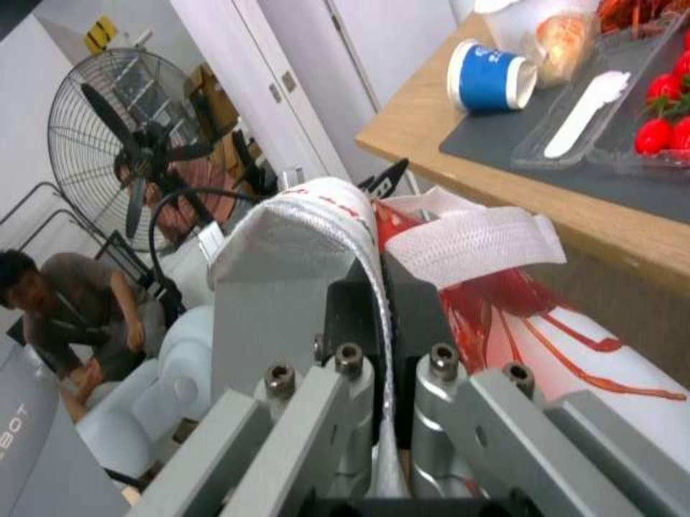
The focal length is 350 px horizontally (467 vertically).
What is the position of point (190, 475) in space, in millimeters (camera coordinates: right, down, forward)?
(-29, 30, 64)

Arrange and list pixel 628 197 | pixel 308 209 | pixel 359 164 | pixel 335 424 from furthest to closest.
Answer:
1. pixel 359 164
2. pixel 628 197
3. pixel 308 209
4. pixel 335 424

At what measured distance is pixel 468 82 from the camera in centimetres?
53.7

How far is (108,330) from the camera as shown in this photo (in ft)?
6.120

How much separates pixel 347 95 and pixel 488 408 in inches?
49.37

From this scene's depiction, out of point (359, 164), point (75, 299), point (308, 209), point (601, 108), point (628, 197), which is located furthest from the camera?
point (75, 299)

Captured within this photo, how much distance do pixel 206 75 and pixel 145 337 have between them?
291.8cm

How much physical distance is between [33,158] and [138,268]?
1.304 m

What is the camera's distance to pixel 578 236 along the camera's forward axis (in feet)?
1.118

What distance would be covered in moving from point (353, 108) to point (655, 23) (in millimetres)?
934

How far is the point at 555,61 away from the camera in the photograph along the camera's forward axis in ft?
1.550

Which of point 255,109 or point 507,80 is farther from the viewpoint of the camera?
point 255,109

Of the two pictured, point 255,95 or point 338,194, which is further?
point 255,95

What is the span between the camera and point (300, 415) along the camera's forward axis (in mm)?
72

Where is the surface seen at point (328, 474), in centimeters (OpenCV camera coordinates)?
(-0.4, 3.5, 7.6)

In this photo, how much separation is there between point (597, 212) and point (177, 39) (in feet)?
14.311

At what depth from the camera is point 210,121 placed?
12.549 feet

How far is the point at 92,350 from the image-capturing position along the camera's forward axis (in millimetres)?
1901

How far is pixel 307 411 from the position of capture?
0.073 m

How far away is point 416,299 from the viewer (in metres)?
0.112

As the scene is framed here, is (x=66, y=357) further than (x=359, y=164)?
Yes

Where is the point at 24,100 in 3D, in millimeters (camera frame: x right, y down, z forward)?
(-2441, -920, 2629)
